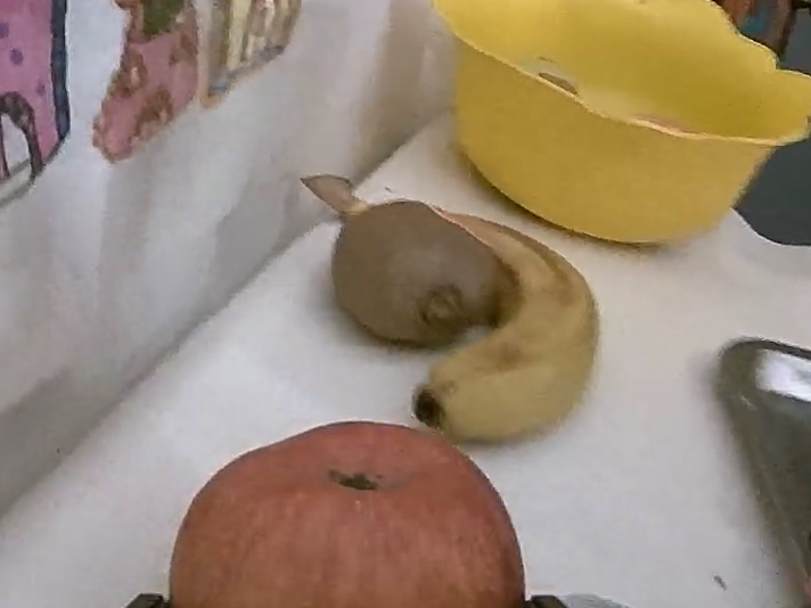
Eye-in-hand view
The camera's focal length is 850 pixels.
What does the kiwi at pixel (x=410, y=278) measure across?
0.060 metres

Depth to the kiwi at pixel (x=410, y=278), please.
0.275 metres

